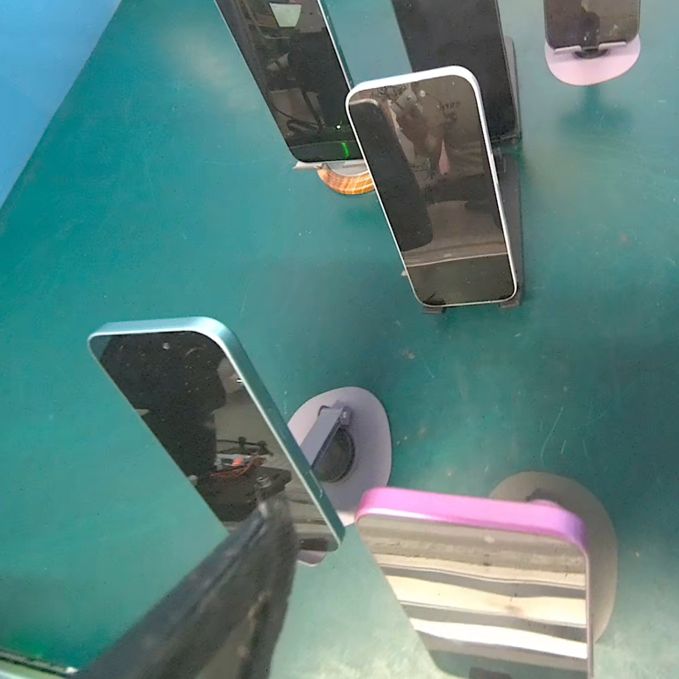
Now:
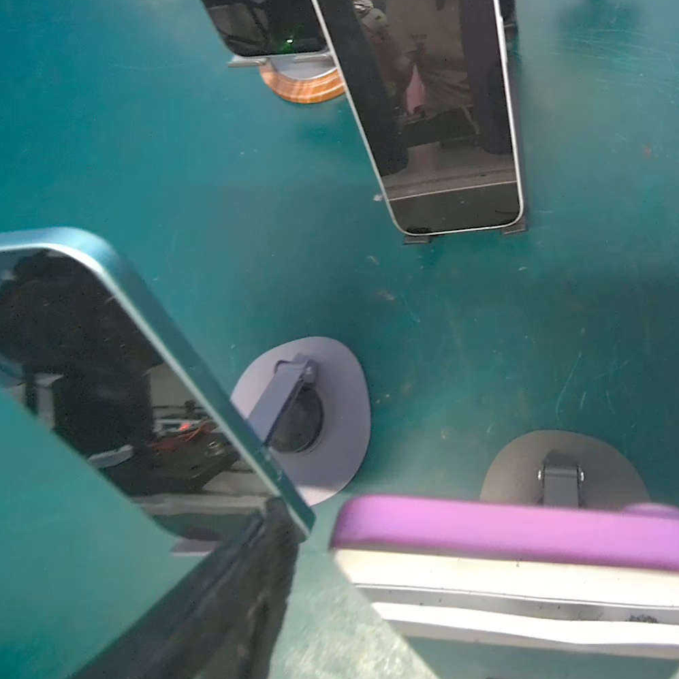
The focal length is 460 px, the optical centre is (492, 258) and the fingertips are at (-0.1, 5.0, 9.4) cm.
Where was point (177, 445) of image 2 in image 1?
[233, 477]
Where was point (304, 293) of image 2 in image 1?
[343, 351]
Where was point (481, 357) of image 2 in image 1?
[482, 408]
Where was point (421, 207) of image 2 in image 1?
[436, 283]
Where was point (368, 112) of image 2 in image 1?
[395, 216]
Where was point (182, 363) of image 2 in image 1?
[263, 408]
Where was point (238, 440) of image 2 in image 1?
[299, 471]
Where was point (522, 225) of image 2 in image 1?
[516, 300]
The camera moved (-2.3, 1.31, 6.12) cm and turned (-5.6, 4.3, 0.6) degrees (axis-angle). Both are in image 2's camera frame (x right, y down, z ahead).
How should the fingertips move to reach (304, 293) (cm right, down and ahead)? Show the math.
In image 1: (343, 351)
Lens distortion: small, but non-square pixels can throw off triangulation
Depth by eye ≈ 27.7 cm
Right of the camera = (x − centre x) × depth ÷ focal length = (304 − 492) × 27.7 ÷ 460 = -11.3 cm
Down from the camera = (y − centre y) × depth ÷ focal length = (293 − 258) × 27.7 ÷ 460 = 2.1 cm
From the fingertips = (right, down, depth) − fingertips = (-11.3, 2.1, 27.7) − (-0.1, 5.0, 9.4) = (-11.2, -2.9, 18.3) cm
Is that point where the fingertips would close? no
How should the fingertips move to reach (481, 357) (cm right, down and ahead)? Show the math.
In image 1: (482, 408)
Lens distortion: small
Without the rotation = (482, 408) rotated by (5.6, -4.3, -0.6) degrees = (449, 360)
Parallax in x = 449 − 481 = -32 px
Pixels from centre = 449 − 492 = -43 px
Depth = (focal length × move right − pixels from centre × move ahead) ÷ parallax = (460 × (-2.3) − (-43) × 6.12) ÷ (-32) = (-1058 − (-263.16)) ÷ (-32) = -794.84 ÷ (-32) = 24.8 cm
Right of the camera ≈ -0.6 cm
Down from the camera ≈ 5.1 cm
From the fingertips = (right, down, depth) − fingertips = (-0.6, 5.1, 24.8) − (-0.1, 5.0, 9.4) = (-0.5, 0.1, 15.4) cm
Is that point where the fingertips would close? no
